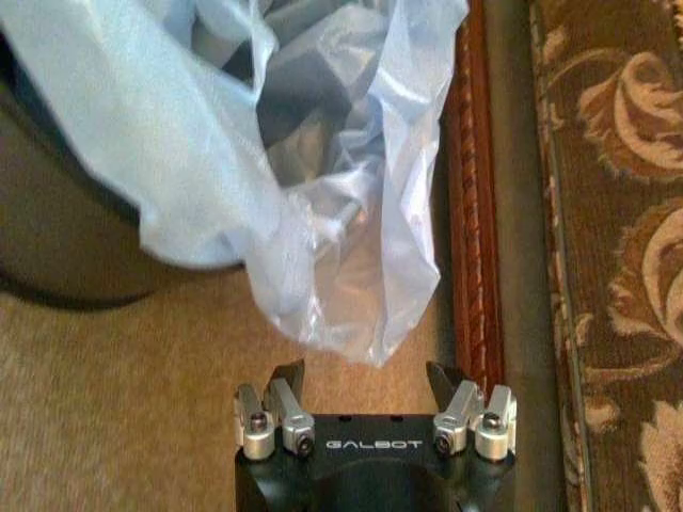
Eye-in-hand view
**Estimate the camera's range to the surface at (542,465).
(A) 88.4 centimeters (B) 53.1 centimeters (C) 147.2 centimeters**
(B)

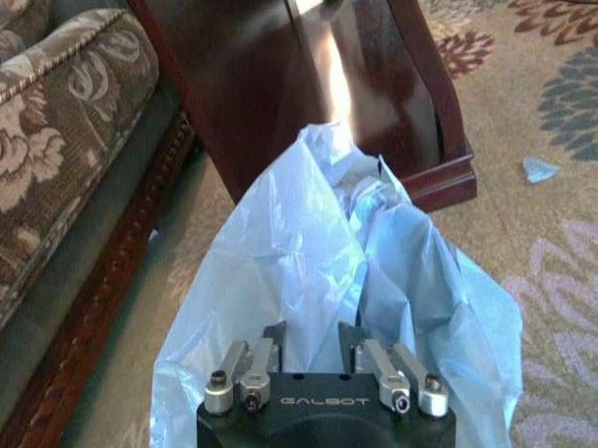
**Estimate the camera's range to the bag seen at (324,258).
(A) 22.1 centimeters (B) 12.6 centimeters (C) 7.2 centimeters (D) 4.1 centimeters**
(A)

